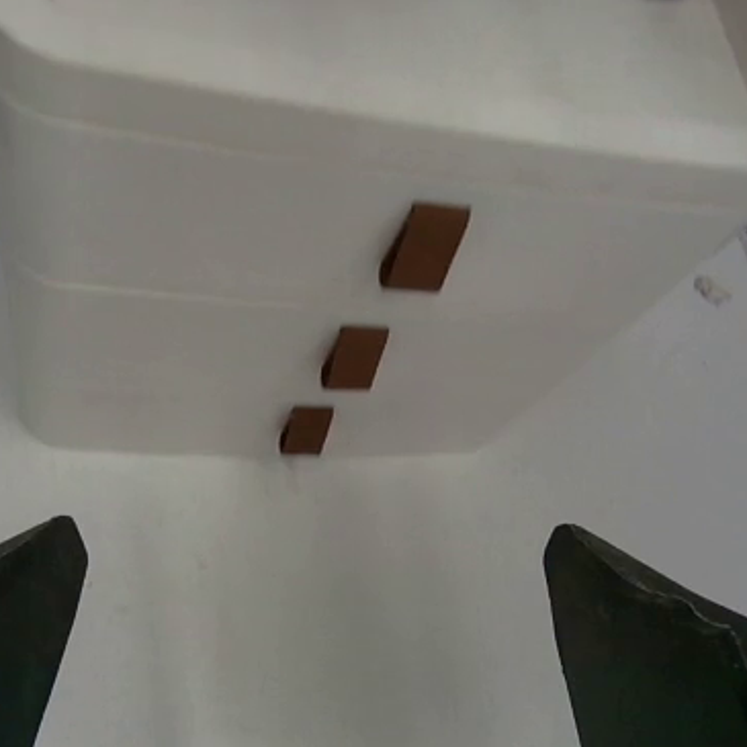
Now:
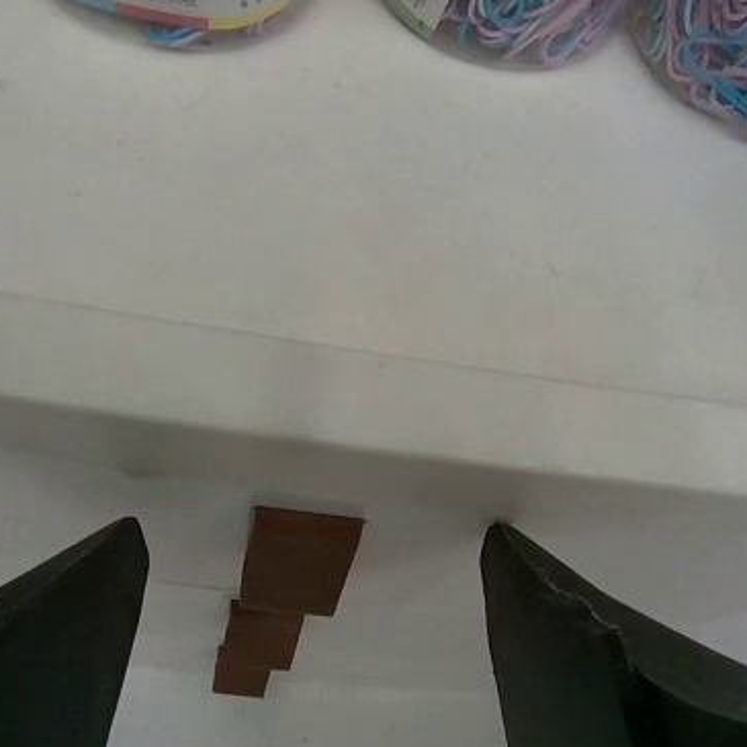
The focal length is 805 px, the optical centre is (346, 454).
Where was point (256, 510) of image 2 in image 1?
[412, 206]
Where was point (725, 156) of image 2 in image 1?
[631, 2]
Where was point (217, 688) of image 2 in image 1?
[286, 449]
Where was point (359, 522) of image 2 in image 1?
[467, 212]
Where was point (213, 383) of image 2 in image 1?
[423, 105]
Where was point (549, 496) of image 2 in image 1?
[580, 170]
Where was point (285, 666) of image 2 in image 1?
[367, 391]
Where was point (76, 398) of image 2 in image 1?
[362, 111]
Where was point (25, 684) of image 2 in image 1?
on the gripper
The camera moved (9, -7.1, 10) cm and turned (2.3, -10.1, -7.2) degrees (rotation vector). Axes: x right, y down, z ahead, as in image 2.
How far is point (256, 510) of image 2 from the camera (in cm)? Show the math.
Match in image 1: (412, 206)
Lens distortion: small
Corrected for the turn = (412, 206) rotated by (-2.3, 10.1, 7.2) degrees = (586, 253)
Shift in x = 586 - 256 = 330 px
Pixels from centre = 586 - 346 = 240 px
Depth = (focal length * move right - pixels from centre * move ahead) / shift = (805 * 9 - 240 * 10) / 330 = (7245 - 2400) / 330 = 4845 / 330 = 14.7 cm
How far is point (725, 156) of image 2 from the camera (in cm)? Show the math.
Match in image 1: (631, 2)
Lens distortion: small
Corrected for the turn = (631, 2) rotated by (-2.3, 10.1, 7.2) degrees = (853, 56)
Shift in x = 853 - 725 = 128 px
Pixels from centre = 853 - 346 = 507 px
Depth = (focal length * move right - pixels from centre * move ahead) / shift = (805 * 9 - 507 * 10) / 128 = (7245 - 5070) / 128 = 2175 / 128 = 17.0 cm
